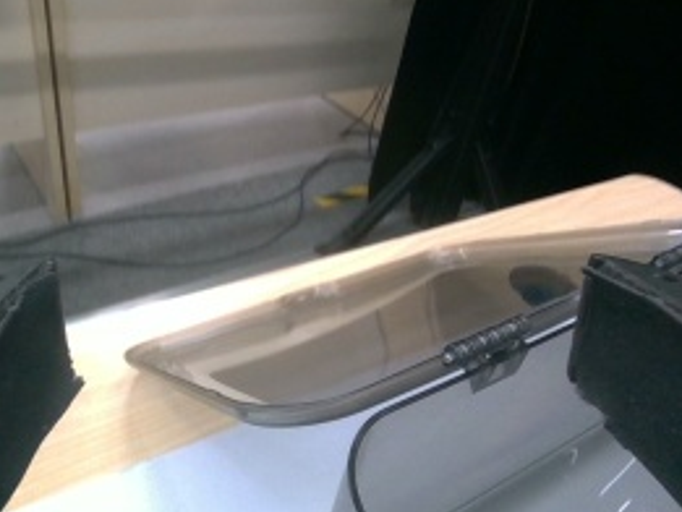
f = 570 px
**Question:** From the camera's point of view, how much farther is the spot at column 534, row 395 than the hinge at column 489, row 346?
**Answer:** 0.03 meters.

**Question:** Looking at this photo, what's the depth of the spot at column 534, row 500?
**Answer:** 0.24 meters.

